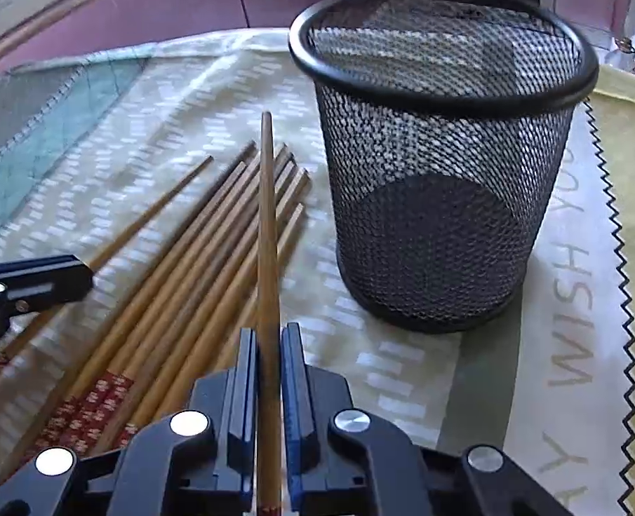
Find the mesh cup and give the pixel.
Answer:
(445, 164)

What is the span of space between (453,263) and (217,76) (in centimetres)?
23.6

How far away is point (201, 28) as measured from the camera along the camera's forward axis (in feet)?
2.996

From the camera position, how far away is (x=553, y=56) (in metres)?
0.110

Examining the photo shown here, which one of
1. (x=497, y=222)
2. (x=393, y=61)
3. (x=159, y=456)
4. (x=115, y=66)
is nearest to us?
(x=159, y=456)

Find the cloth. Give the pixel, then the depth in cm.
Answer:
(571, 311), 15.0 cm

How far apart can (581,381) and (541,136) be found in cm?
9.4

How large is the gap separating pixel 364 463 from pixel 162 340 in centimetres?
11.1

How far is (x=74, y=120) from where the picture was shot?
301 mm

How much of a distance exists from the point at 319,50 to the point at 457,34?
5.0 cm

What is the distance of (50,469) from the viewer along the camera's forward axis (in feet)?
0.196

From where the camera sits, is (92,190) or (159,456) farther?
(92,190)

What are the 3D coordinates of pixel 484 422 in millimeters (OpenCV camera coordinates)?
(57, 55, 130)

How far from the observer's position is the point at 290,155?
0.747ft

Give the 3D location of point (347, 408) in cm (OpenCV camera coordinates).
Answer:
(0.7, 3.3, 9.1)

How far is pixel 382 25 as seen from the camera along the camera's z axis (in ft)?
0.447

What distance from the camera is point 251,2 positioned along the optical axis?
1066 mm

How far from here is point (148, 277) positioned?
18.7 cm

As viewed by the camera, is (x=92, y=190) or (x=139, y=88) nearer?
(x=92, y=190)
